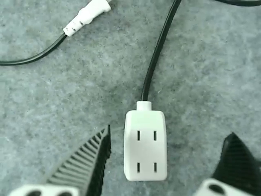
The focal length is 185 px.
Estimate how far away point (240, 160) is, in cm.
8.0
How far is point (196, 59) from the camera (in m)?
0.15
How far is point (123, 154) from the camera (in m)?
0.15
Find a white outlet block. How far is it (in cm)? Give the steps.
Pixel: (144, 145)
Edge pixels: (145, 101), (145, 181)
Apparent size = 181 - 101 = 80 px
Real size: about 5.2 cm
Depth = focal length * real size / apparent size = 185 * 5.2 / 80 = 12.0 cm
